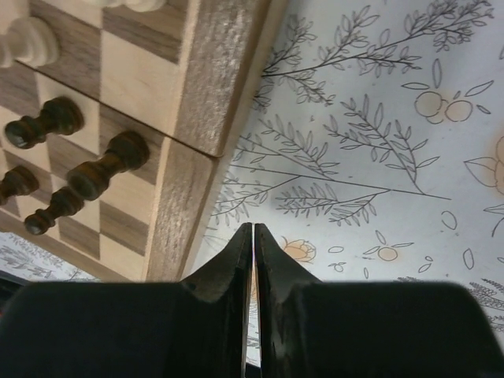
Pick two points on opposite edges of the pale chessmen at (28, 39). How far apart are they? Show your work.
True size ≈ 1.6 cm
Opposite edges: (28, 17), (30, 64)
Size in the image = √((30 − 28)² + (64 − 17)²) = 47 px
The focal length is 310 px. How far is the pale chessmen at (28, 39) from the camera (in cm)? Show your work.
Distance = focal length × true size ÷ size in the image = 310 × 1.6 ÷ 47 = 10.6 cm
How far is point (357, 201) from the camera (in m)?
0.14
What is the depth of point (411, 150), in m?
0.12
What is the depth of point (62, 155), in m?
0.15
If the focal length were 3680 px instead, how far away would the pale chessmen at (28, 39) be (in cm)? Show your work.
Distance = focal length × true size ÷ size in the image = 3680 × 1.6 ÷ 47 = 125.3 cm
